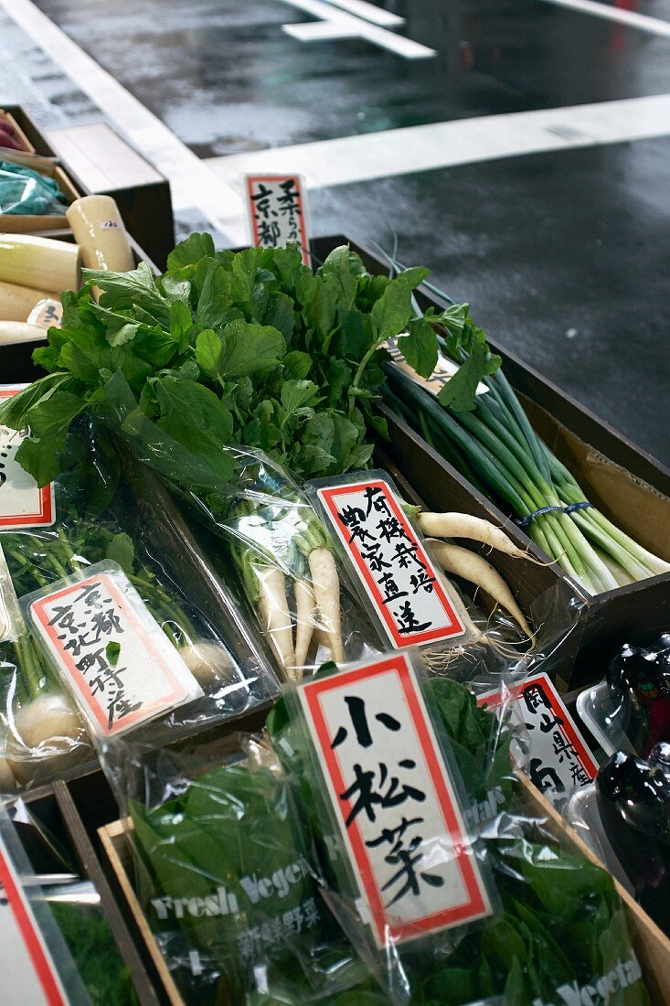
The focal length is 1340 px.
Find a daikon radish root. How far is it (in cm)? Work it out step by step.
Location: (328, 599)
Endpoints: (319, 549), (339, 663)
Size in the image = √((339 - 319)² + (663 - 549)²) = 116 px
Actual size ≈ 10.9 cm
Depth = focal length · actual size / size in the image = 1340 · 10.9 / 116 = 125.9 cm
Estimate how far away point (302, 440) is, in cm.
138.7
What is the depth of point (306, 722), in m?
0.98
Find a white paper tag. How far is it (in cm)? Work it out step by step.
Location: (394, 800)
Endpoints: (352, 671), (437, 928)
Size in the image = √((437 - 352)² + (928 - 671)²) = 271 px
Actual size ≈ 19.9 cm
Depth = focal length · actual size / size in the image = 1340 · 19.9 / 271 = 98.4 cm
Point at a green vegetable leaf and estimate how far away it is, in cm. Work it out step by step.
Location: (48, 434)
Endpoints: (33, 478), (66, 391)
Size in the image = √((66 - 33)² + (478 - 391)²) = 93 px
Actual size ≈ 8.9 cm
Depth = focal length · actual size / size in the image = 1340 · 8.9 / 93 = 128.2 cm
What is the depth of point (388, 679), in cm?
100.3
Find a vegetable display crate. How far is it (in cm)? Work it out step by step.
Location: (90, 868)
Endpoints: (46, 787), (158, 1001)
Size in the image = √((158 - 46)² + (1001 - 787)²) = 242 px
Actual size ≈ 18.5 cm
Depth = focal length · actual size / size in the image = 1340 · 18.5 / 242 = 102.4 cm
